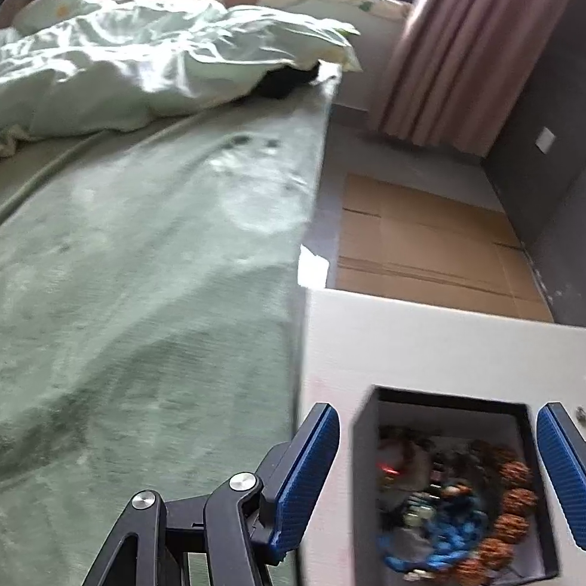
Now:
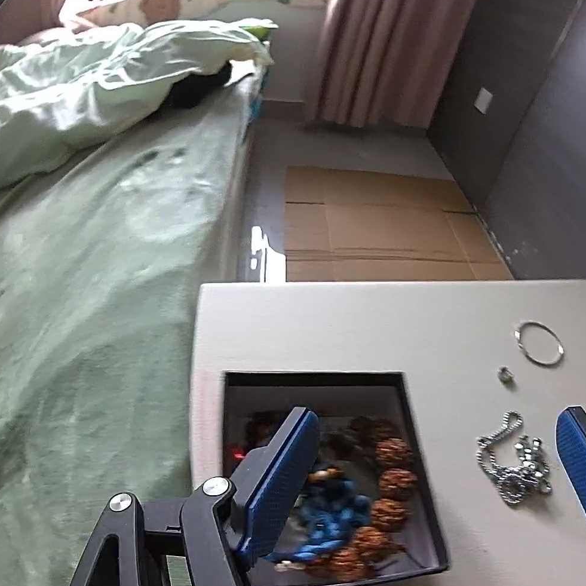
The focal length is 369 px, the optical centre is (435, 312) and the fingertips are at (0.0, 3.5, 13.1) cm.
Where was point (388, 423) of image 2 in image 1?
[508, 447]
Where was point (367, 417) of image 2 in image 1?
[484, 441]
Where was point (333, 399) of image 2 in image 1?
[457, 421]
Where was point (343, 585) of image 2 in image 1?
out of view
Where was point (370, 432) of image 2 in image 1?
[493, 454]
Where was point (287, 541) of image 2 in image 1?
[412, 551]
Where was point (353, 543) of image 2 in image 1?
[479, 553]
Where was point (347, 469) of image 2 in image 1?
[470, 487]
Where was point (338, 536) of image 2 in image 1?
[464, 547]
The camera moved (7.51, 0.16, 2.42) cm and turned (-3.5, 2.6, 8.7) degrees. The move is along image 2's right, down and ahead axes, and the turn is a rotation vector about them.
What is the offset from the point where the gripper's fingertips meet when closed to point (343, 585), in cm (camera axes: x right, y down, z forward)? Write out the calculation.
Match in image 1: out of view, so can't triangulate
Estimated depth ≈ 12.6 cm
Right of the camera ≈ -4.1 cm
Down from the camera ≈ 12.1 cm
From the fingertips = (right, down, depth) - fingertips = (-4.1, 12.1, 12.6) - (0.0, 3.5, 13.1) = (-4.1, 8.6, -0.5) cm
If I closed now, would that point be between the fingertips? no
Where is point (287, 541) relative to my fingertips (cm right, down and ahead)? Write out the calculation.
Match in image 1: (412, 551)
Lens distortion: too large to triangulate
Estimated depth ≈ 15.3 cm
Right of the camera ≈ -7.7 cm
Down from the camera ≈ 11.9 cm
From the fingertips = (right, down, depth) - fingertips = (-7.7, 11.9, 15.3) - (0.0, 3.5, 13.1) = (-7.7, 8.4, 2.2) cm
If I closed now, would that point be between the fingertips? no
